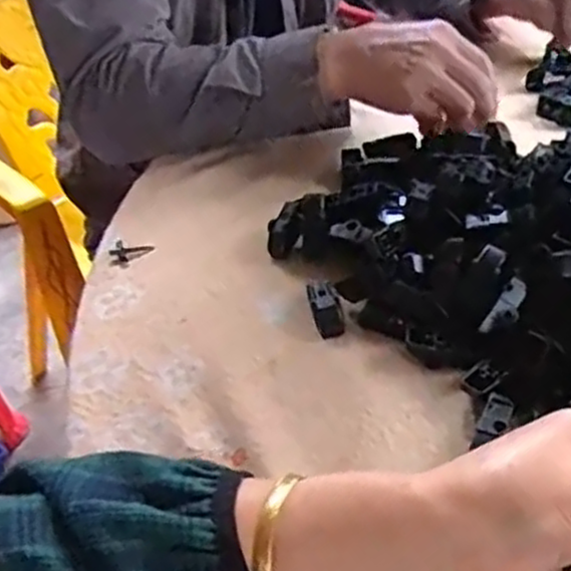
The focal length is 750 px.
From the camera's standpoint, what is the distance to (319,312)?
1.643 feet

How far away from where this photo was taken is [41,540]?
0.300m

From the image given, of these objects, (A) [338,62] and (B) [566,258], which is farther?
(A) [338,62]

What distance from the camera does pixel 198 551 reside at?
29.8cm

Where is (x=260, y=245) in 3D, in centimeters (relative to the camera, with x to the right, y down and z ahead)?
(-1.8, -3.0, 57.4)

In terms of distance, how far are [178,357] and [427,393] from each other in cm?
16.1

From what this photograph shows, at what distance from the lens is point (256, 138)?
0.677m

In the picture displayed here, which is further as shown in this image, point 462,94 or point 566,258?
point 462,94

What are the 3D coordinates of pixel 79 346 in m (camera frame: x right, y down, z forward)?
(-0.134, 0.041, 0.500)

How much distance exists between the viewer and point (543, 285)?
0.453 metres

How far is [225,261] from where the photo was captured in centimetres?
56.4

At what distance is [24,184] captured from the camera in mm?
1096

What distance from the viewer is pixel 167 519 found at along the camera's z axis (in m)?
0.300

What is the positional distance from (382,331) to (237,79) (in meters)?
0.267

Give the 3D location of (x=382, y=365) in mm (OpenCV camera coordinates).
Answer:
(64, 53, 481)

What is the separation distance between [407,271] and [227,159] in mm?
255

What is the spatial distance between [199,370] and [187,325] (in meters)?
0.044

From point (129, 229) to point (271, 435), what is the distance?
0.237 m

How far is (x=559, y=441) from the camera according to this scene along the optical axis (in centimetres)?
29.4

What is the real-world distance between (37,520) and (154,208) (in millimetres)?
350
